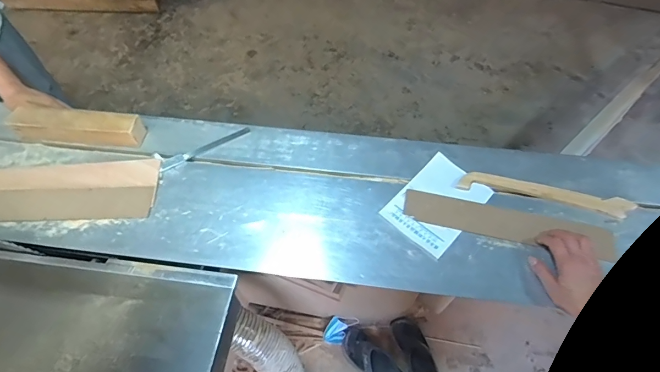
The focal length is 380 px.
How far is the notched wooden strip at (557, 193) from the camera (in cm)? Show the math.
Edge pixels: (460, 179), (631, 209)
True size parallel to the image plane ~ 36.1 cm
Apparent size = sqrt((631 - 460)**2 + (209 - 179)**2) = 174 px
Distance = focal length * true size / apparent size = 380 * 36.1 / 174 = 78.8 cm
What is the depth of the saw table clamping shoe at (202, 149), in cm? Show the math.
Edge pixels: (155, 158), (249, 131)
True size parallel to the image plane ~ 22.3 cm
Apparent size = sqrt((249 - 155)**2 + (158 - 131)**2) = 98 px
Distance = focal length * true size / apparent size = 380 * 22.3 / 98 = 86.5 cm
